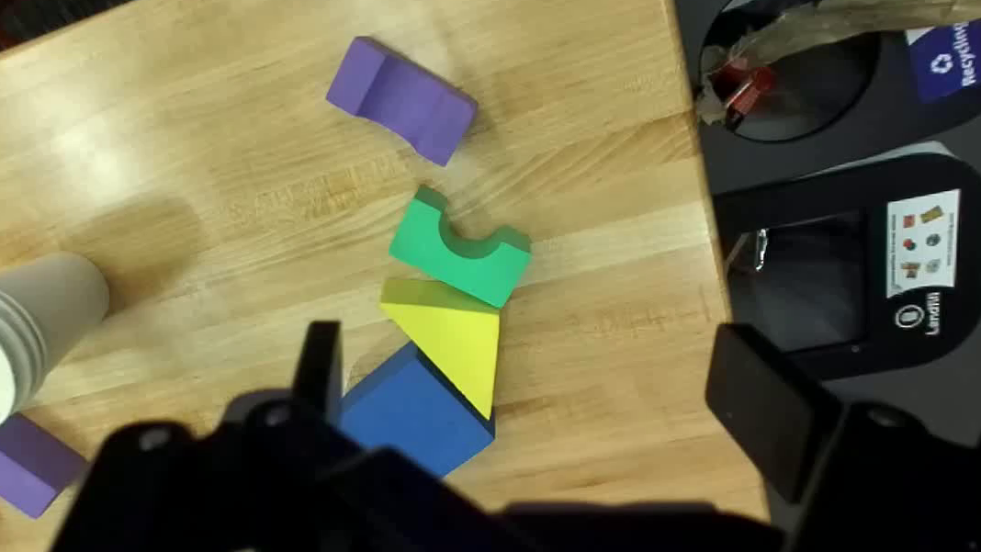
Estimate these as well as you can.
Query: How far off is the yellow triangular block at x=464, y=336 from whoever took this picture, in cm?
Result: Approximately 39.9 centimetres.
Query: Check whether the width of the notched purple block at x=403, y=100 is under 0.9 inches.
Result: no
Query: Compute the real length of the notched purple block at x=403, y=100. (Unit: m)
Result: I make the notched purple block at x=403, y=100 about 0.076 metres.
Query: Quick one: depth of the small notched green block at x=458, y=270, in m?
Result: I'd say 0.386 metres.
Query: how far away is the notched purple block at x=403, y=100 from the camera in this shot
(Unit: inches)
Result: I'd say 14.6 inches.
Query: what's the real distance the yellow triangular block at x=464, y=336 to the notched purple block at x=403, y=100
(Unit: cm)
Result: roughly 14.0 centimetres
